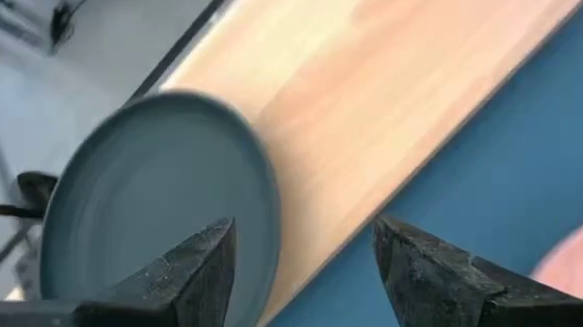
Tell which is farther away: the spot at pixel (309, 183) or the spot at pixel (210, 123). The spot at pixel (210, 123)
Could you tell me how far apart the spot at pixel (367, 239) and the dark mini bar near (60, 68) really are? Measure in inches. Can't see any dark mini bar
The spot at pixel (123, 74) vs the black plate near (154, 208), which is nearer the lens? The black plate near (154, 208)
